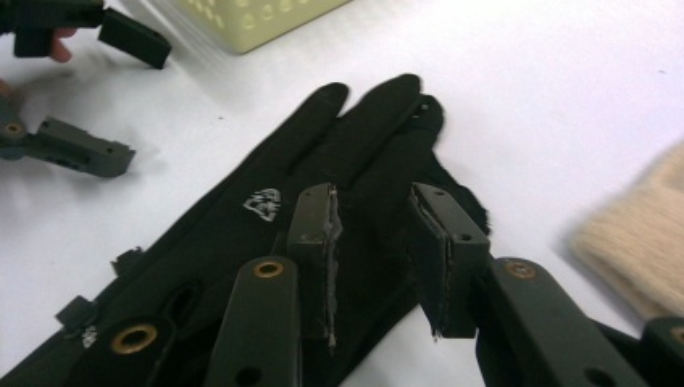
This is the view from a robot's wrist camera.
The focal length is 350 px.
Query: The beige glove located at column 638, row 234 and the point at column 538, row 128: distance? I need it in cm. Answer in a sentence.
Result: The beige glove located at column 638, row 234 and the point at column 538, row 128 are 7.7 centimetres apart.
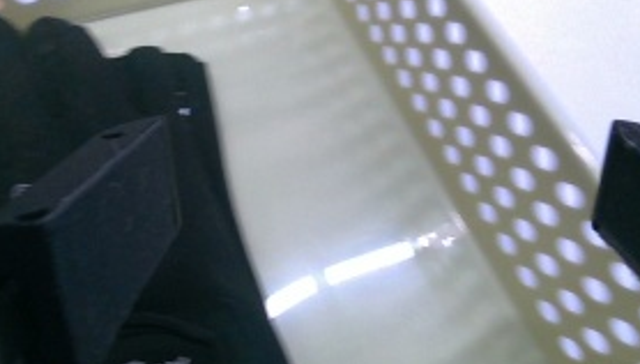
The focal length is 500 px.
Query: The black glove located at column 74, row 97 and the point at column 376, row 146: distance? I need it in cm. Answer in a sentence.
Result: The black glove located at column 74, row 97 and the point at column 376, row 146 are 13.0 centimetres apart.
